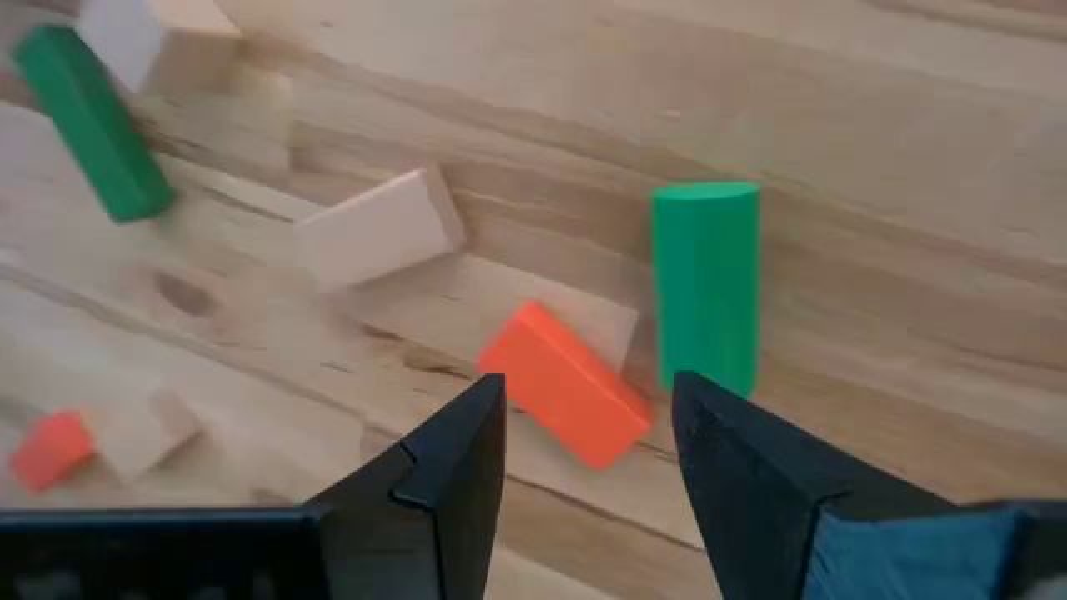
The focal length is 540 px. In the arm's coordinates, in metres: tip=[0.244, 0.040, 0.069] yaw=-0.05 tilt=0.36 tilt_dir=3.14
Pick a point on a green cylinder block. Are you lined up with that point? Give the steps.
Green cylinder block: at (706, 214)
Spot straight below the gripper: (651, 294)
Offset right in the image: about 0.014 m
Offset up in the image: about 0.026 m
Image right, in the arm's axes = (cos(yaw), sin(yaw)) = (cos(-0.05), sin(-0.05)) = (0.999, -0.050)
Image up, in the arm's axes = (-sin(yaw), cos(yaw)) = (0.050, 0.999)
Move = offset right * image right + offset up * image up = 0.014 * (0.999, -0.050) + 0.026 * (0.050, 0.999) = (0.015, 0.025) m
Goal = tip + move = (0.244, 0.040) + (0.015, 0.025) = (0.259, 0.065) m
Distance to move = sqrt(0.015^2 + 0.025^2) = 0.029 m
Lined up (within 0.02 m)? 0.029 >= 0.02, so no
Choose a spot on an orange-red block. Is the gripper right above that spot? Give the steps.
Orange-red block: at (564, 385)
Spot straight below the gripper: (651, 294)
Offset right in the image: about -0.027 m
Offset up in the image: about -0.038 m
Image right, in the arm's axes = (cos(yaw), sin(yaw)) = (cos(-0.05), sin(-0.05)) = (0.999, -0.050)
Image up, in the arm's axes = (-sin(yaw), cos(yaw)) = (0.050, 0.999)
Move = offset right * image right + offset up * image up = -0.027 * (0.999, -0.050) + (-0.038) * (0.050, 0.999) = (-0.029, -0.037) m
Goal = tip + move = (0.244, 0.040) + (-0.029, -0.037) = (0.215, 0.003) m
Distance to move = sqrt((-0.029)^2 + (-0.037)^2) = 0.047 m
Lined up (within 0.02 m)? 0.047 >= 0.02, so no
